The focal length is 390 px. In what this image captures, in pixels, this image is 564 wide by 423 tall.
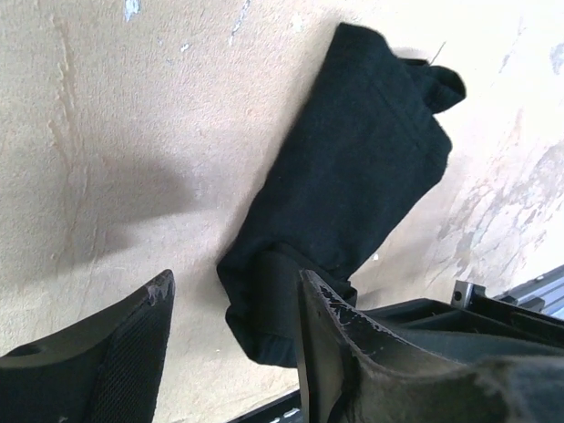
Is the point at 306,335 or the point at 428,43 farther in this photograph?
the point at 428,43

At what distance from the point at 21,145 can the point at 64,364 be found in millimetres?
93

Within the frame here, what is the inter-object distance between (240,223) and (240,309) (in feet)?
0.133

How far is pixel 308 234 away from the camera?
208mm

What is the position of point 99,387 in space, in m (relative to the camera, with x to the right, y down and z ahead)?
(-0.034, 0.033, 0.070)

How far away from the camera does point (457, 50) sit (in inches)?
9.54

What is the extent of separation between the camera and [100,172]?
0.141 m

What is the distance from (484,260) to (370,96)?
0.269 m

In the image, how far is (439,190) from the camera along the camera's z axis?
0.955ft

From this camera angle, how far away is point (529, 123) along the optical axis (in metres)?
0.339

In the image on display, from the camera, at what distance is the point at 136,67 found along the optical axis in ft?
0.445

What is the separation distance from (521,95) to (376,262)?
177 millimetres

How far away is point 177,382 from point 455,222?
244 millimetres

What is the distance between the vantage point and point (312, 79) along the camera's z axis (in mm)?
184

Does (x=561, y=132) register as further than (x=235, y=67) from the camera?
Yes

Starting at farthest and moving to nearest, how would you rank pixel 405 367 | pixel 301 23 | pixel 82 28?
pixel 301 23 → pixel 82 28 → pixel 405 367

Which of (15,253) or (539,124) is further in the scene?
(539,124)

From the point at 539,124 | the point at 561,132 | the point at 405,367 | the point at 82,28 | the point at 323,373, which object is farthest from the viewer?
the point at 561,132

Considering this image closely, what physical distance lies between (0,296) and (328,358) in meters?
0.122

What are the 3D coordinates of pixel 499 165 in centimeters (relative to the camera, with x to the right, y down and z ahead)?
(18.1, -3.8, 33.4)

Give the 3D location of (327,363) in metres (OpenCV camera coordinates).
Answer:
(0.010, 0.035, 0.091)

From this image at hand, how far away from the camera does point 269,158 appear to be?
0.186m

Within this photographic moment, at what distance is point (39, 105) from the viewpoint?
12.2 centimetres
